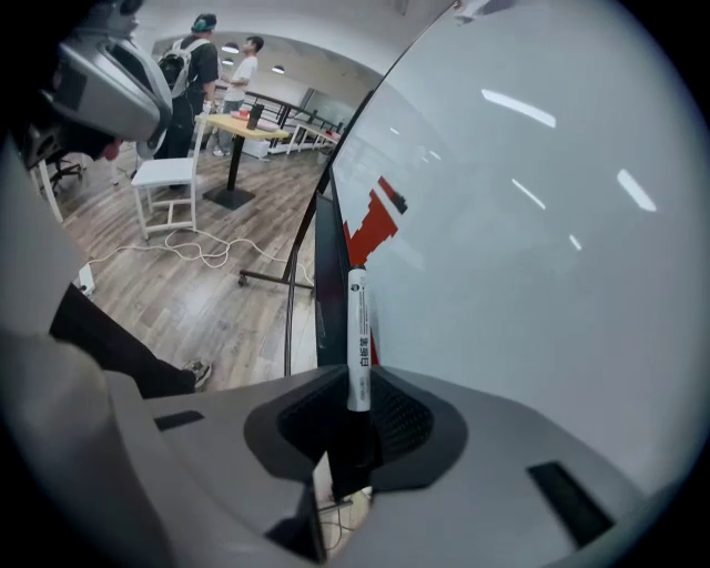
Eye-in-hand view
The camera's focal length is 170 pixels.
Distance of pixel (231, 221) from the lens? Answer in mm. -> 1179 mm
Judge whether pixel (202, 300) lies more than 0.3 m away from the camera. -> yes
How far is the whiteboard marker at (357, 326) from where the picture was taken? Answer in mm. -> 121 mm
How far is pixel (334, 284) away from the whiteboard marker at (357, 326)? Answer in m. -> 0.088 m
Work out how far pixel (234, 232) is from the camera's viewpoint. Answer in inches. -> 44.9 in
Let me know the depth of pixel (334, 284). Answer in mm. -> 198 mm
